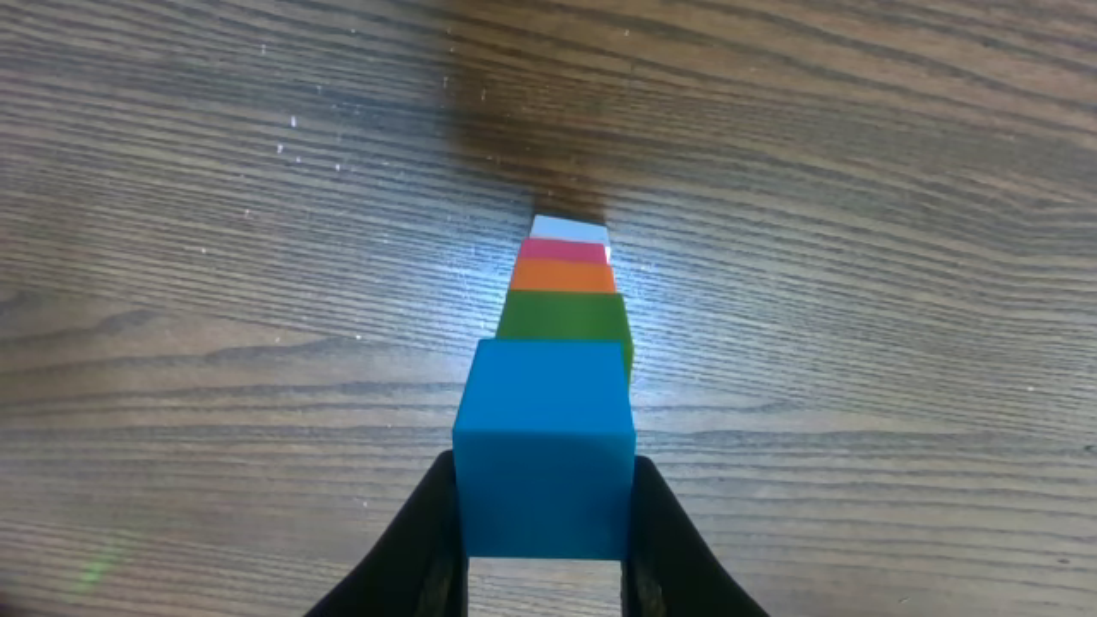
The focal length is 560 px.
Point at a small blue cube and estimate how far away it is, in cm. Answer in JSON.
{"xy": [542, 429], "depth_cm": 7.8}
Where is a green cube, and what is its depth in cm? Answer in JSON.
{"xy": [561, 316], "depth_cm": 11.0}
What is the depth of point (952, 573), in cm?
25.4
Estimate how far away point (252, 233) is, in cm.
20.5
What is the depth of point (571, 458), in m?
0.079
